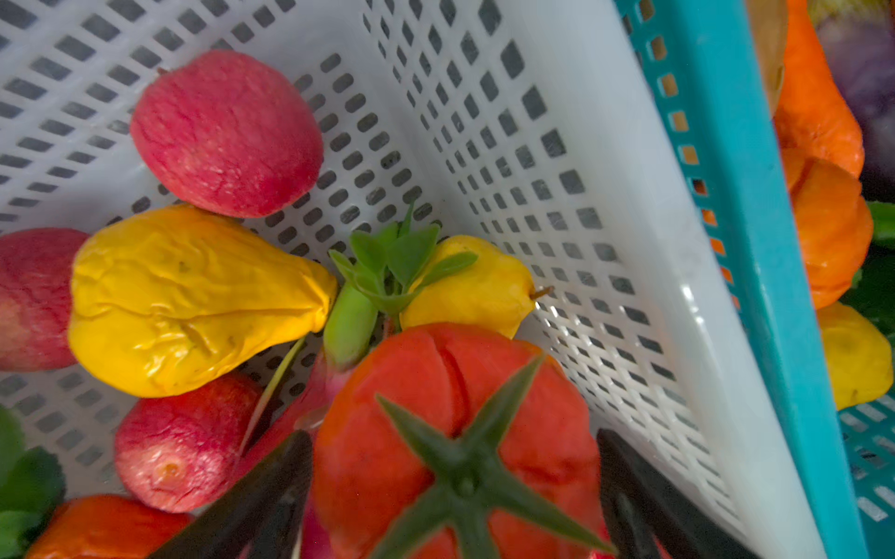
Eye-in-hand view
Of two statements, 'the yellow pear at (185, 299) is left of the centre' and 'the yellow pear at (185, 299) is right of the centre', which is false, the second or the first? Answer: the second
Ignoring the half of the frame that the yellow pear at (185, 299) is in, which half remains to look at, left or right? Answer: right
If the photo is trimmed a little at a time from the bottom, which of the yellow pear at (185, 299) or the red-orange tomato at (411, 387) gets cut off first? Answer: the red-orange tomato
